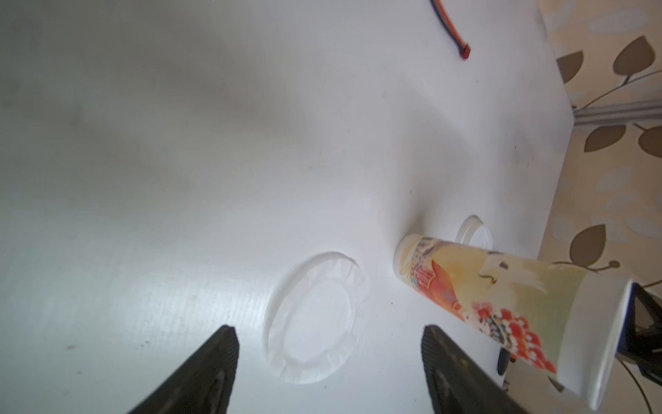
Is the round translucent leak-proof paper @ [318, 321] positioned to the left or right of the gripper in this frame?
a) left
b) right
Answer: a)
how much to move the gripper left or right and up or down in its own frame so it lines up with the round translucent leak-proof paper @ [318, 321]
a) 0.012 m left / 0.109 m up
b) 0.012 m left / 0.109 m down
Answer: b)
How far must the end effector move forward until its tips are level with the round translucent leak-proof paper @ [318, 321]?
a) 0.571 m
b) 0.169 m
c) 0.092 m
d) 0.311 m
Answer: c)
